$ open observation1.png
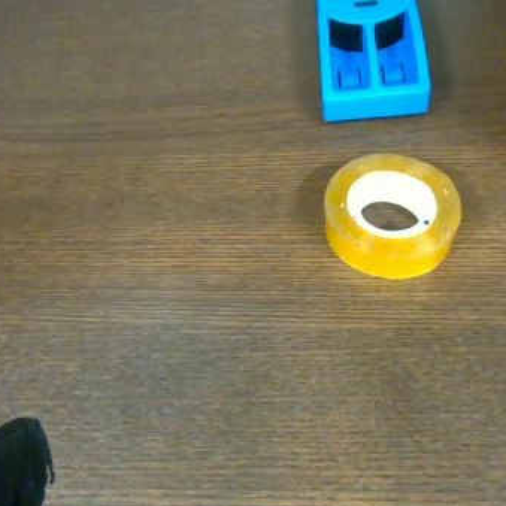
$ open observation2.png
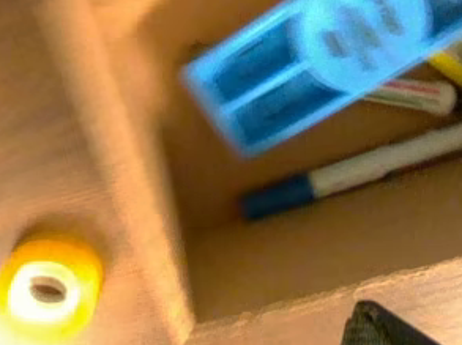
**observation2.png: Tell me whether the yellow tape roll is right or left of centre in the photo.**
left

